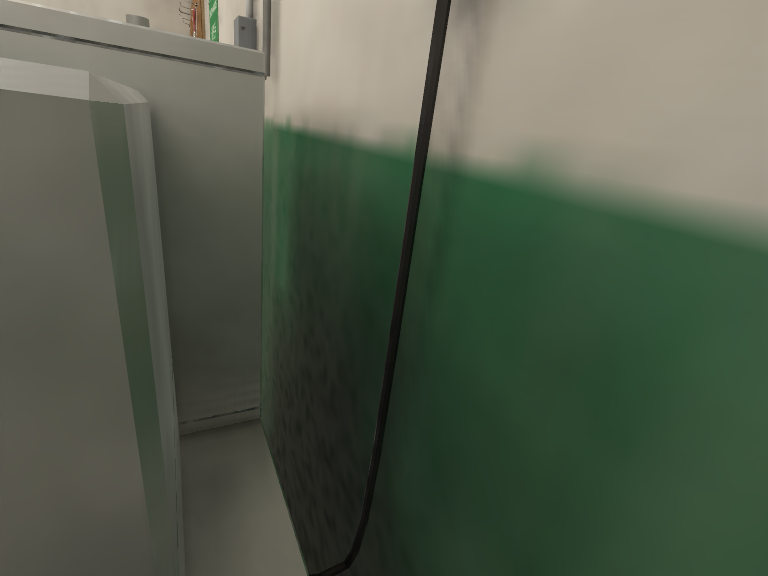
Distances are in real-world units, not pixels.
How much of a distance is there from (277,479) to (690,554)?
381mm

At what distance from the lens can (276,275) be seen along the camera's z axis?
106.1 centimetres

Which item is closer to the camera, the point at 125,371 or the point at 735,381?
the point at 125,371

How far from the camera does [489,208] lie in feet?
1.087

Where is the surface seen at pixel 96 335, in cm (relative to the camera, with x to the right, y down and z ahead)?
(-10.3, 1.7, 14.0)

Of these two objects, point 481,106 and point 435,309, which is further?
point 435,309

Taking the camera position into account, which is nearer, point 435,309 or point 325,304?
point 435,309

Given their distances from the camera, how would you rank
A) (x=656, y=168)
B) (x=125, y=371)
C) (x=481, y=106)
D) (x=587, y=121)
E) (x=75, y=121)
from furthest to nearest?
(x=481, y=106) > (x=587, y=121) > (x=656, y=168) > (x=125, y=371) > (x=75, y=121)

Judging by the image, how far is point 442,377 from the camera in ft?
1.340

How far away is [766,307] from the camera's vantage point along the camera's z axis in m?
0.179

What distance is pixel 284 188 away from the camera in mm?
924

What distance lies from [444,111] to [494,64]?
2.71 inches

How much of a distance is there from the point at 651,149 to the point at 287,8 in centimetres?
84.9

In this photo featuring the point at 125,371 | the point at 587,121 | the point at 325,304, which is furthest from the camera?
the point at 325,304

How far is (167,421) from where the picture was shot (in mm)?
240

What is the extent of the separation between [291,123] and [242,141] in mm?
494

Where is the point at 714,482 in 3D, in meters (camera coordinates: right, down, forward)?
(0.171, 0.101, 0.202)

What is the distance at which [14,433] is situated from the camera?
140 millimetres

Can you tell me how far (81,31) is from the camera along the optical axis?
0.308m

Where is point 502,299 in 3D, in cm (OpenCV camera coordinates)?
(9.9, 1.0, 32.5)

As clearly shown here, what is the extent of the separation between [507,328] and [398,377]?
0.676 ft

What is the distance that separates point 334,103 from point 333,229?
0.651ft

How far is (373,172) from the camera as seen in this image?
515mm
